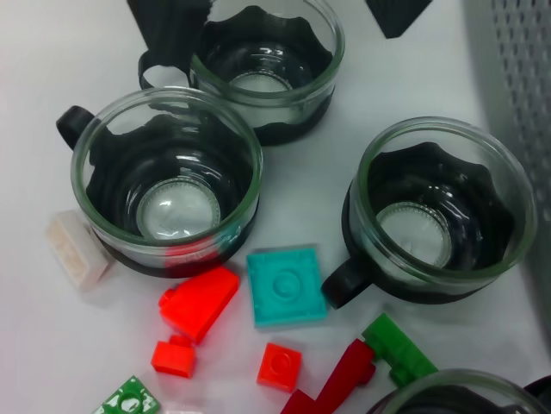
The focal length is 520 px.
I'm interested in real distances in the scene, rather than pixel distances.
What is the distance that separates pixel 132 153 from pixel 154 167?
14mm

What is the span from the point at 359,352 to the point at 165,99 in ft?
0.442

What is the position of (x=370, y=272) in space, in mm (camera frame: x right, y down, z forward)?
(39, 27, 223)

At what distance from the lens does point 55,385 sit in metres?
0.211

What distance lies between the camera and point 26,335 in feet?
0.718

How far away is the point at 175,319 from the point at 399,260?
0.308 ft

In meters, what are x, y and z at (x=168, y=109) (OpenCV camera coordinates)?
(-0.049, -0.044, 0.229)

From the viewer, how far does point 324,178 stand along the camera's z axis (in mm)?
265

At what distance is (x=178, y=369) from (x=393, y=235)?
11.8 cm

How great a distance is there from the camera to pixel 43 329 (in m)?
0.220

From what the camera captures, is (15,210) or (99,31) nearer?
(15,210)

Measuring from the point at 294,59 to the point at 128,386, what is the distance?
0.593 feet

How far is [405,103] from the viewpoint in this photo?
0.954 feet

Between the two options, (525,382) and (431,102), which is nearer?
(525,382)

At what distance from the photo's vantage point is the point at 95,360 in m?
0.217

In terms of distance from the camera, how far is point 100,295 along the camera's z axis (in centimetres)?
22.9

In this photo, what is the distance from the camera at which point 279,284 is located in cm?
23.0

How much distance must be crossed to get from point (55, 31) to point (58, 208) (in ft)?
0.364

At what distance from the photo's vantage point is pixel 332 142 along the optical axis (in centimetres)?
27.5

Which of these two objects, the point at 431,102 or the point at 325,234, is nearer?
the point at 325,234

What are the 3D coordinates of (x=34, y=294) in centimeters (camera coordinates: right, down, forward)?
(-10.6, 3.6, 22.7)
